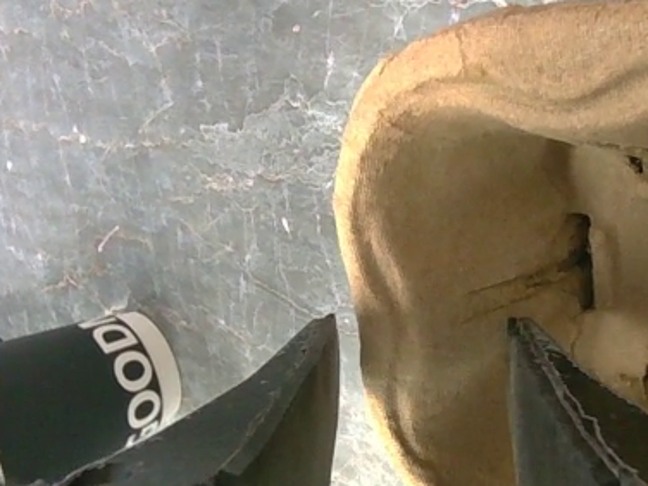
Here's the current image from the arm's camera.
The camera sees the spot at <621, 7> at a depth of 9 cm.
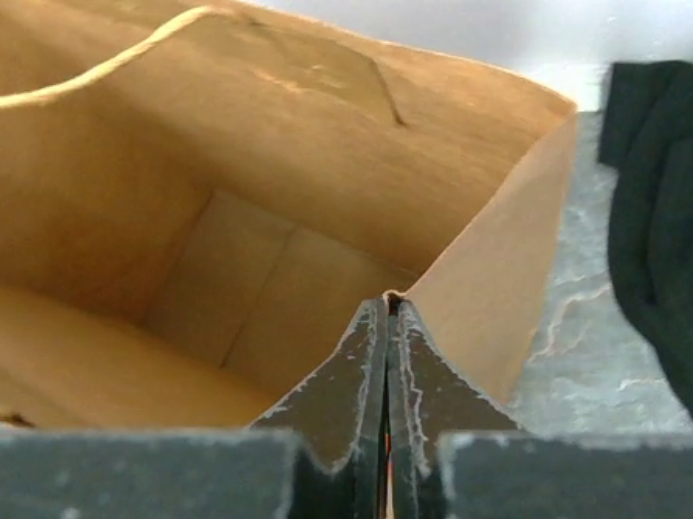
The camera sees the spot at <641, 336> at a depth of 42 cm.
